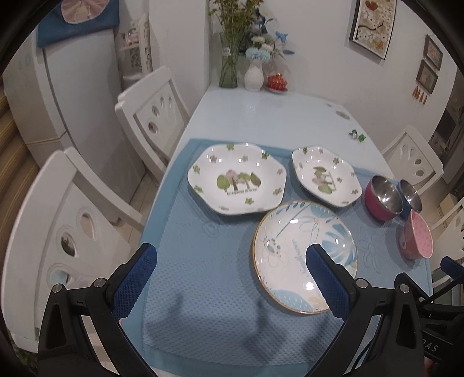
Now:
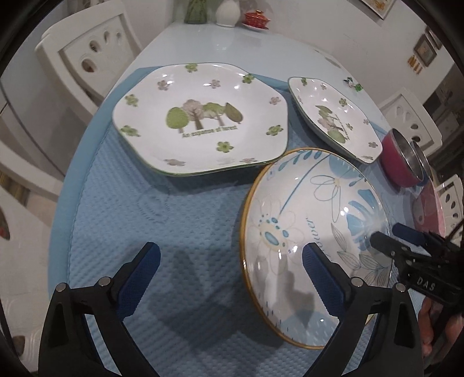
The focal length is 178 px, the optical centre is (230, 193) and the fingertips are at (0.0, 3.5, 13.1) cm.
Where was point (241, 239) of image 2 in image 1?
[252, 247]
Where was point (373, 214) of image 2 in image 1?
[343, 240]
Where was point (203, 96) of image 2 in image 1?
[237, 167]
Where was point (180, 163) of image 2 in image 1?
[226, 209]
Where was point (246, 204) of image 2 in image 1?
[256, 231]
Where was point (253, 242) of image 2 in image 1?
[259, 249]
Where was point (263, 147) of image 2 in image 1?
[270, 201]
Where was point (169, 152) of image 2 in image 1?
[220, 202]
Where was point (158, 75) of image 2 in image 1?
[210, 151]
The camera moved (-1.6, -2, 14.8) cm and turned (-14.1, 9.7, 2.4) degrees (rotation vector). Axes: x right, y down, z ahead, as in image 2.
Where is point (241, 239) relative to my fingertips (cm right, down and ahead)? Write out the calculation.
In image 1: (252, 247)
Lens distortion: too large to triangulate
Estimated depth ≈ 11.8 cm
Right of the camera = (x - centre x) * depth / focal length = (241 - 230) * 11.8 / 178 = 0.7 cm
Down from the camera = (y - centre y) * depth / focal length = (239 - 193) * 11.8 / 178 = 3.0 cm
From the fingertips = (right, down, depth) - fingertips = (0.7, 3.0, 11.8) - (0.0, 3.5, 13.1) = (0.7, -0.5, -1.3) cm
Is that point where the fingertips would close? yes
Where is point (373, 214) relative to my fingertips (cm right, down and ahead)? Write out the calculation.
In image 1: (343, 240)
Lens distortion: too large to triangulate
Estimated depth ≈ 16.8 cm
Right of the camera ≈ 17.8 cm
Down from the camera ≈ 2.6 cm
From the fingertips = (right, down, depth) - fingertips = (17.8, 2.6, 16.8) - (0.0, 3.5, 13.1) = (17.8, -0.9, 3.7) cm
Is that point where the fingertips would close? no
